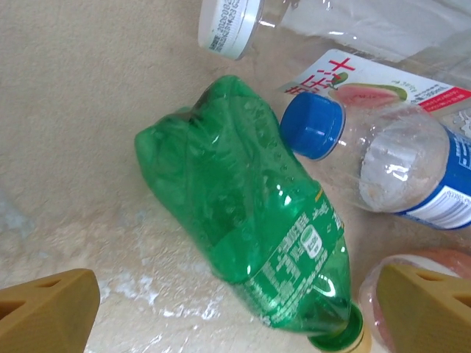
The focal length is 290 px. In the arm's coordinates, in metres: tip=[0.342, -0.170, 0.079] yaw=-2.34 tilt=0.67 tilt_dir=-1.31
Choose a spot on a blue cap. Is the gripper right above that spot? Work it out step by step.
Blue cap: at (313, 121)
Going straight down, the gripper lands at: (218, 269)
Gap right in the image ≈ 0.044 m
Gap up in the image ≈ 0.062 m
Image right, in the arm's axes = (cos(yaw), sin(yaw)) = (cos(-2.34), sin(-2.34)) = (-0.696, -0.718)
Image up, in the arm's axes = (-sin(yaw), cos(yaw)) = (0.718, -0.696)
Move = gap right · image right + gap up · image up = 0.044 · (-0.696, -0.718) + 0.062 · (0.718, -0.696) = (0.014, -0.075) m
New position = tip + move = (0.342, -0.170) + (0.014, -0.075) = (0.356, -0.245) m
Distance to move = √(0.014² + (-0.075)²) = 0.076 m
Lined up (within 0.02 m)? 0.076 ≥ 0.02, so no
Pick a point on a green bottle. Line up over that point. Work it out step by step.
Green bottle: at (216, 162)
Going straight down, the gripper lands at: (218, 269)
Gap right in the image ≈ -0.001 m
Gap up in the image ≈ 0.040 m
Image right, in the arm's axes = (cos(yaw), sin(yaw)) = (cos(-2.34), sin(-2.34)) = (-0.696, -0.718)
Image up, in the arm's axes = (-sin(yaw), cos(yaw)) = (0.718, -0.696)
Move = gap right · image right + gap up · image up = -0.001 · (-0.696, -0.718) + 0.040 · (0.718, -0.696) = (0.029, -0.027) m
New position = tip + move = (0.342, -0.170) + (0.029, -0.027) = (0.371, -0.197) m
Distance to move = √(0.029² + (-0.027)²) = 0.040 m
Lined up before moving (within 0.02 m)? 0.040 ≥ 0.02, so no
